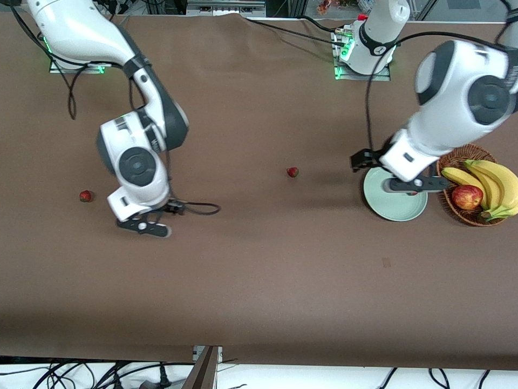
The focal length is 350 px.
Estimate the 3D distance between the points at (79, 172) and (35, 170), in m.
0.140
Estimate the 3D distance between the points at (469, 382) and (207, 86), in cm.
116.7
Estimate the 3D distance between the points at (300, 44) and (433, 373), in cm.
112.2
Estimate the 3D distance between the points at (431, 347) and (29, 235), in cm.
119.8
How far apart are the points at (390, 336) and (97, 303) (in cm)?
82.8
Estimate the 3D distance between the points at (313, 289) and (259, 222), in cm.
25.0
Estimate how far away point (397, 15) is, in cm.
102.0
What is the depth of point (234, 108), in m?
1.207
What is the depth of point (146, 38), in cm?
130.1
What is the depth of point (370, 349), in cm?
96.3
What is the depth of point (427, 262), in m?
1.041
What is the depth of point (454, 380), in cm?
94.8
